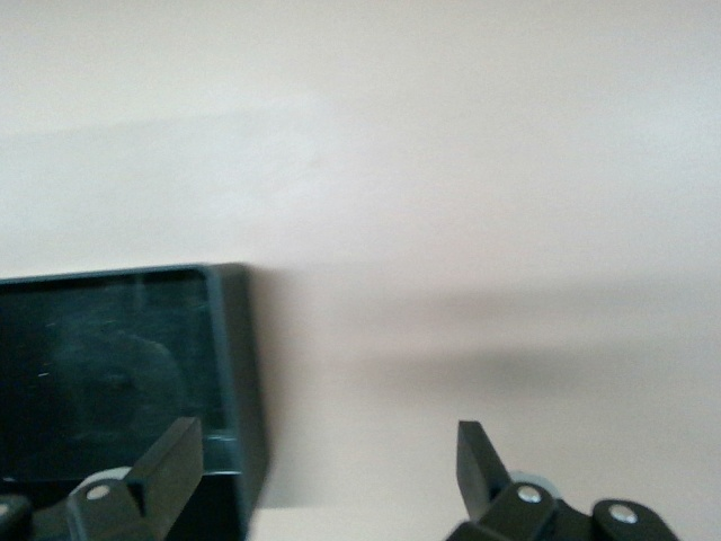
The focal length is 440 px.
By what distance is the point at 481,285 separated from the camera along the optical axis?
40.6cm

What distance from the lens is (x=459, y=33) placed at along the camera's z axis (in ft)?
1.26

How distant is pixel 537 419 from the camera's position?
0.42 m

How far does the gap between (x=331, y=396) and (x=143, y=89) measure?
1.139 ft

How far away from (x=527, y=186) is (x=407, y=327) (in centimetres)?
17.0

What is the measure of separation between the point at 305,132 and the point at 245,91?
0.226ft

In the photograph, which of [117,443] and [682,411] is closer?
[682,411]

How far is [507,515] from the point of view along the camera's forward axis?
0.10 m

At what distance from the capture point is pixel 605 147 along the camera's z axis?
15.07 inches

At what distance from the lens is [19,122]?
16.84 inches

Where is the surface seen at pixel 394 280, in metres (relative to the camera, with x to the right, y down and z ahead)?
(0.030, 0.007, 0.412)

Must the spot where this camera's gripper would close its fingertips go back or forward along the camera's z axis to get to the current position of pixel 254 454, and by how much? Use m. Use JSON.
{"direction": "forward", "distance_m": 0.225}

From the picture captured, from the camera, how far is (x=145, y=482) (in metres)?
0.11

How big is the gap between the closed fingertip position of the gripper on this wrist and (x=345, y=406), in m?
0.28

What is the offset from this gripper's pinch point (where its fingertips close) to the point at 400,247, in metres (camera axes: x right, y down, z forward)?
(0.045, -0.083, 0.245)

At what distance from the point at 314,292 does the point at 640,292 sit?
30.0 cm

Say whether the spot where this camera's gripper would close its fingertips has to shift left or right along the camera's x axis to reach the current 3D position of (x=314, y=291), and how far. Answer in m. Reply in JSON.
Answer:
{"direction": "left", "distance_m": 0.036}

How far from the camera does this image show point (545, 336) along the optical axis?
1.333 ft

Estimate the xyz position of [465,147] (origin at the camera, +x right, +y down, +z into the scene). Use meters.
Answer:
(0.093, -0.113, 0.393)

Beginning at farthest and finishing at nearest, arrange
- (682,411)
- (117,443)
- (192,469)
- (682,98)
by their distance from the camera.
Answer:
(117,443) > (682,411) > (682,98) > (192,469)

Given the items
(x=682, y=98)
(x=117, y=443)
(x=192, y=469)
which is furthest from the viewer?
(x=117, y=443)

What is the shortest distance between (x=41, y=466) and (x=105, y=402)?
0.10m

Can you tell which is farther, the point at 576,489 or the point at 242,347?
the point at 576,489

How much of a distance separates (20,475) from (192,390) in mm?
213

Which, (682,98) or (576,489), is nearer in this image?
(682,98)

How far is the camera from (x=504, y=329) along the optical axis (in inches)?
16.09

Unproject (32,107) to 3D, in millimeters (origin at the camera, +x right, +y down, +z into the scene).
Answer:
(-326, -162, 425)
